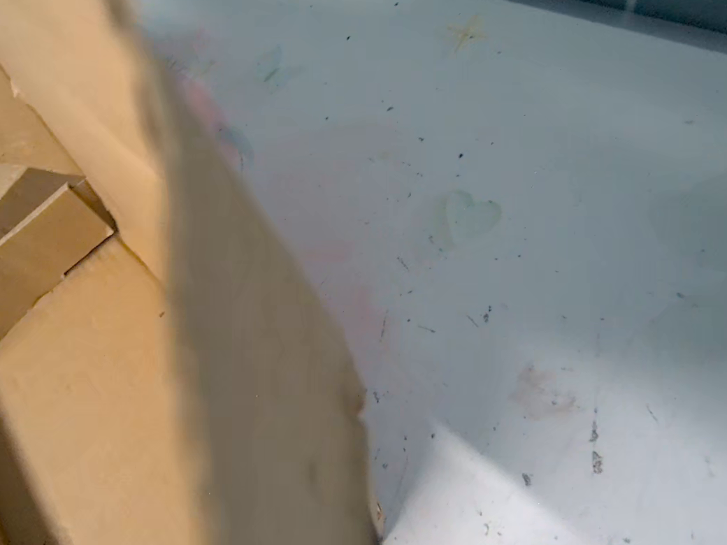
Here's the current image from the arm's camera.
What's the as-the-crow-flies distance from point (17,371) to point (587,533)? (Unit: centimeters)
36.1

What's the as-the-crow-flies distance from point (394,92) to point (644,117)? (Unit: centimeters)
15.4

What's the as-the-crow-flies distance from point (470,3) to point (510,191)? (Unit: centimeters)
15.0

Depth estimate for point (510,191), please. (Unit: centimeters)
29.0

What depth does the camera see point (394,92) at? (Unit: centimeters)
33.6

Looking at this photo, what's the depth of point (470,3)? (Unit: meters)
0.345

